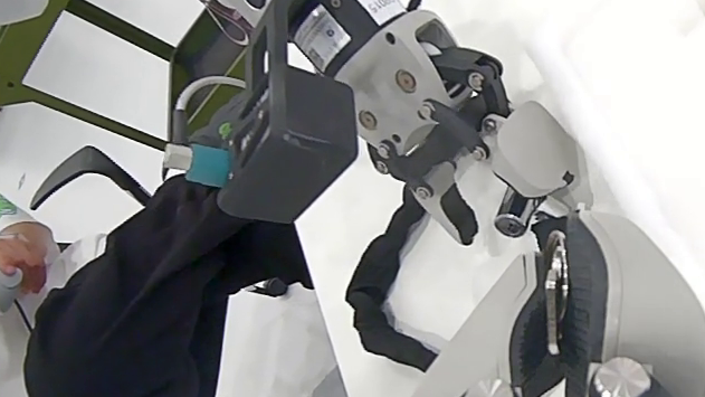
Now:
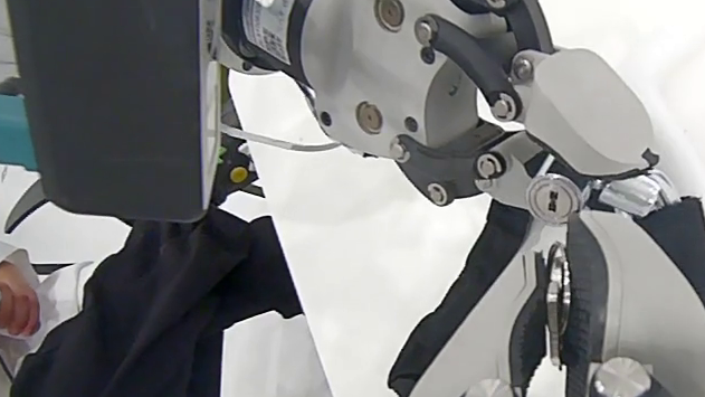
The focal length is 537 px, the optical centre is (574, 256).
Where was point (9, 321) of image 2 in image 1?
[27, 287]
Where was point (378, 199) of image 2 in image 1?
hidden
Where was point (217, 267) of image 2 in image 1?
[226, 226]
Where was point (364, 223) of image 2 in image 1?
[351, 173]
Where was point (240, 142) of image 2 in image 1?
hidden
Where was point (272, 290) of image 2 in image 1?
[272, 257]
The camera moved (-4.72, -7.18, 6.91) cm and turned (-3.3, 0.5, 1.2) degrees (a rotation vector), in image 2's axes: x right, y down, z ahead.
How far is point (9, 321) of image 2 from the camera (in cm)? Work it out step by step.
Same point in image 1: (27, 287)
Lens distortion: too large to triangulate
Estimated depth ≈ 65.0 cm
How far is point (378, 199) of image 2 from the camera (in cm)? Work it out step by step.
Same point in image 1: hidden, so can't triangulate
Estimated depth ≈ 39.5 cm
